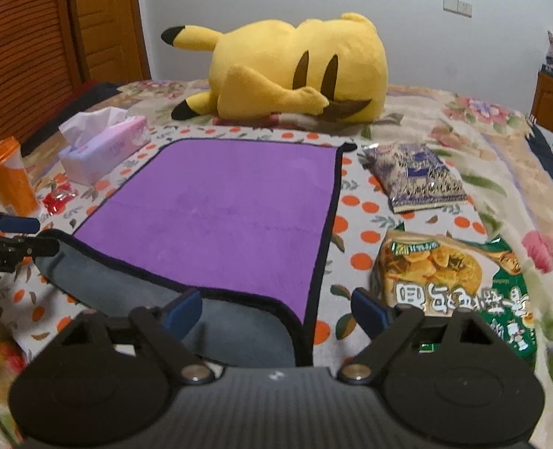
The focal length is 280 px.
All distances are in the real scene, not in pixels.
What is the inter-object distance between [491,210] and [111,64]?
76.82 inches

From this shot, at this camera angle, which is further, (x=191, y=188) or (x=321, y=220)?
(x=191, y=188)

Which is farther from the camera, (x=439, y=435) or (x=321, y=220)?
(x=321, y=220)

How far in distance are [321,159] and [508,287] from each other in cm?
28.6

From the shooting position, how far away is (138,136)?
0.437 meters

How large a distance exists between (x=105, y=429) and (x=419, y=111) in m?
0.752

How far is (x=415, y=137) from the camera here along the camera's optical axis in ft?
1.570

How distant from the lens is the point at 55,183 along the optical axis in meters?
0.385

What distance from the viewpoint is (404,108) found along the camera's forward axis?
59.5cm

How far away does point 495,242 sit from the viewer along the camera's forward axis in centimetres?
20.2

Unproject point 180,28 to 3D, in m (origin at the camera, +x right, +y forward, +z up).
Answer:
(-0.225, 0.494, 0.461)

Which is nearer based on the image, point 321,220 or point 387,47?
point 321,220

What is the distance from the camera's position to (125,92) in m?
0.790

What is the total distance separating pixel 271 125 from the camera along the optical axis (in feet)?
1.718

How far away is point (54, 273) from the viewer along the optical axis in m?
0.210

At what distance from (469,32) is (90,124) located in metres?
1.712

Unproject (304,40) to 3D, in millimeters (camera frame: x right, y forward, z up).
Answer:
(55, 453, 364)
